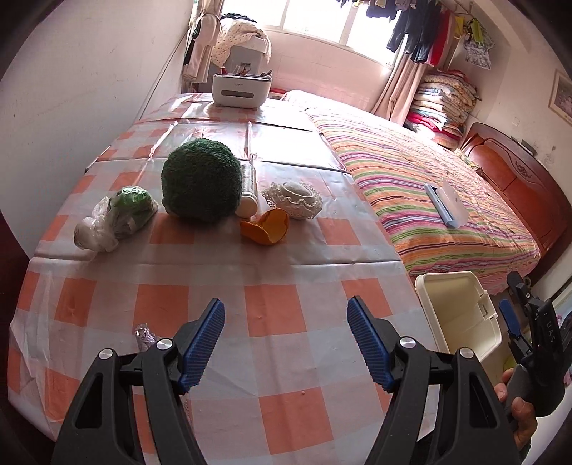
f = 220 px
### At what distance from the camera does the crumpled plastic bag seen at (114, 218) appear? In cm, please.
The crumpled plastic bag seen at (114, 218) lies at roughly 18.7 cm from the camera.

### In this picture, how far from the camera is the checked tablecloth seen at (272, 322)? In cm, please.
From the lens, the checked tablecloth seen at (272, 322) is about 20.0 cm away.

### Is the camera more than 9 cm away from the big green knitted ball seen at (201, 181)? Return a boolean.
True

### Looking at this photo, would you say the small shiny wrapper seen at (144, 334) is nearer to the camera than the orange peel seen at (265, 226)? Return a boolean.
True

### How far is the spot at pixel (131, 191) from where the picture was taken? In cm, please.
From the lens, the spot at pixel (131, 191) is about 19.4 cm away.

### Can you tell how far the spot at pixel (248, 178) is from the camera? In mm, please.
The range from the camera to the spot at pixel (248, 178) is 303 mm.

